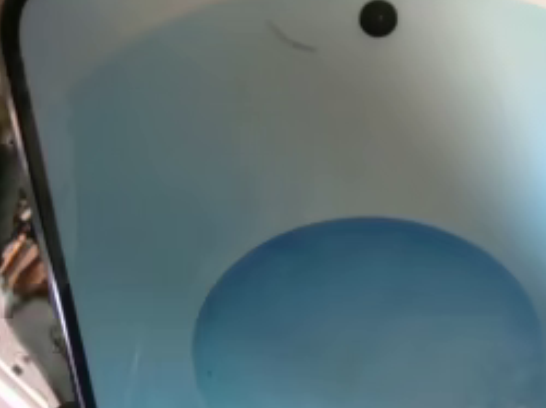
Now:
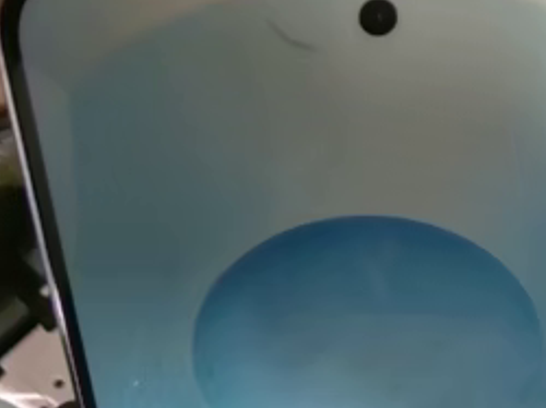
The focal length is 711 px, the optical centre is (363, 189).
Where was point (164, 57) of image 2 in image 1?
moved
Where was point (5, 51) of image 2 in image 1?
on the gripper
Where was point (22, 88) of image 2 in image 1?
on the gripper
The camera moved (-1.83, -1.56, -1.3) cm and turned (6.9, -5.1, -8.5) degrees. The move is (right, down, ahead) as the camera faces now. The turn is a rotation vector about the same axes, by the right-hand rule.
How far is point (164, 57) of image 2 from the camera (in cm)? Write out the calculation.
Match in image 1: it moved, so can't triangulate
Depth by eye: about 6.8 cm
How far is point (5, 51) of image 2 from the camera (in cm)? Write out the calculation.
Match in image 1: it moves with the camera, so can't triangulate
Depth by eye: about 6.8 cm
